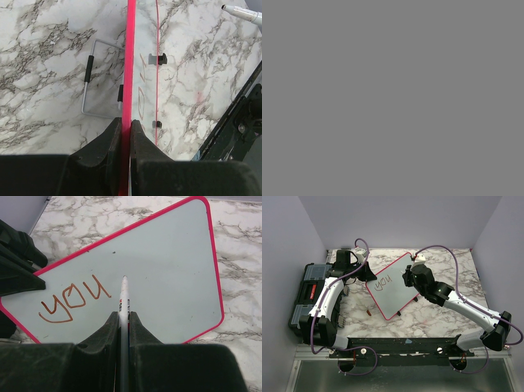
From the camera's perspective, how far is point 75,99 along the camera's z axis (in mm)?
355

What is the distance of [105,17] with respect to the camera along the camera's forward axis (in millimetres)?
402

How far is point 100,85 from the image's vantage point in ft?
1.247

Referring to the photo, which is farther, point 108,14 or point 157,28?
point 157,28

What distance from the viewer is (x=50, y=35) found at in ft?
1.138

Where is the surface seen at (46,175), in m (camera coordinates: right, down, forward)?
(-0.015, 0.013, 0.032)

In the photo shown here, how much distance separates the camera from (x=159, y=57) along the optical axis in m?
0.430

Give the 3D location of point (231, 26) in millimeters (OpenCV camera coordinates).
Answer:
(323, -232, 608)

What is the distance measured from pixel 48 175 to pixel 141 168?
0.016 meters

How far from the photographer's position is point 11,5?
12.71 inches

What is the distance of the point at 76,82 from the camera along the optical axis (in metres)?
0.359

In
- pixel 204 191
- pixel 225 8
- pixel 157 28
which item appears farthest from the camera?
pixel 157 28

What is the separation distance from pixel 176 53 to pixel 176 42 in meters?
0.028

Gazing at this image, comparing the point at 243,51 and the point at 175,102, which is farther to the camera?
the point at 243,51

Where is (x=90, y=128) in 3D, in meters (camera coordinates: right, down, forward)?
(-0.078, 0.058, 0.361)

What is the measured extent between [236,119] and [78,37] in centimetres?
49.7

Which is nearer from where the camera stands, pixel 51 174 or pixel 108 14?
pixel 51 174

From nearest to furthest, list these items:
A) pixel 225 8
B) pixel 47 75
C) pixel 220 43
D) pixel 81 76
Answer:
pixel 225 8, pixel 47 75, pixel 81 76, pixel 220 43

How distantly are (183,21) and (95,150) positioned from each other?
50.6 centimetres

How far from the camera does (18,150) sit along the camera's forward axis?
0.998 feet

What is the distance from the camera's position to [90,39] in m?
0.381

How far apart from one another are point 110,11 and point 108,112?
0.216m
